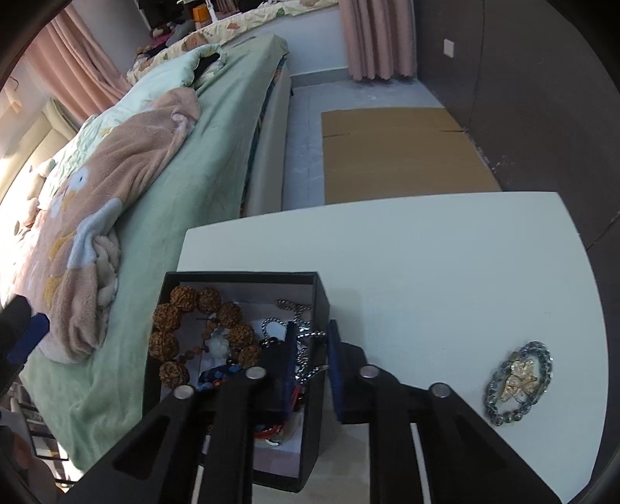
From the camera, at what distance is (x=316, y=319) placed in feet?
0.379

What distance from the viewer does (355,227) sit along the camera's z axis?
0.192 m

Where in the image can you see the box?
(310, 427)

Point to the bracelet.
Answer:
[519, 384]

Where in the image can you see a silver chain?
[300,333]

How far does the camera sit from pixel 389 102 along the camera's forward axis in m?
0.987

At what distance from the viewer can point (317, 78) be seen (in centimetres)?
118.7

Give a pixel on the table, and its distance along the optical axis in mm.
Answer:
[426, 271], 164 mm

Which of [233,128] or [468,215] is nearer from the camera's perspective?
[468,215]

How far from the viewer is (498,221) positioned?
163 mm

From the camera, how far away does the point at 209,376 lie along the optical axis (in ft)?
0.465

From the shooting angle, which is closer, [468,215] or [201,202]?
[468,215]

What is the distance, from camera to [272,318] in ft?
0.564

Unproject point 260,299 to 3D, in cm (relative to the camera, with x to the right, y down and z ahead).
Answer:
(-3.4, 2.3, 16.1)

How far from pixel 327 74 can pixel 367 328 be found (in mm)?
1611

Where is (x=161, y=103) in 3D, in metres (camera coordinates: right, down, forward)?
(-0.313, -0.344, 0.343)

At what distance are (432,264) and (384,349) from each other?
7.3 centimetres

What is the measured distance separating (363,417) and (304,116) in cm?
126.8

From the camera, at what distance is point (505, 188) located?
61.4 centimetres

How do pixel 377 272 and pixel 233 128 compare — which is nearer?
pixel 377 272

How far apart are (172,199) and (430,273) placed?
0.313 m
